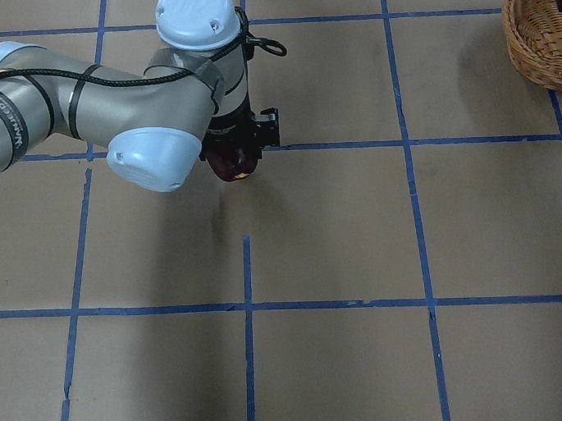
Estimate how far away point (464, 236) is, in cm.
80.7
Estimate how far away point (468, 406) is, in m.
0.720
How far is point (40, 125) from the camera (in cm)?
50.2
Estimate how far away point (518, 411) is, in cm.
71.7
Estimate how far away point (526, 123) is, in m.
0.873
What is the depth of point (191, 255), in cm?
82.3
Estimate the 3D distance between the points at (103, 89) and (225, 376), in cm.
43.0
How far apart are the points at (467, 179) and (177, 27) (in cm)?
53.4
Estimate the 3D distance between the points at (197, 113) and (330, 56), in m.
0.484
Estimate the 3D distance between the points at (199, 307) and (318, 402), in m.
0.197
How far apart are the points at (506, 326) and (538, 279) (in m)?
0.081
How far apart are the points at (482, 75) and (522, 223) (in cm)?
24.4
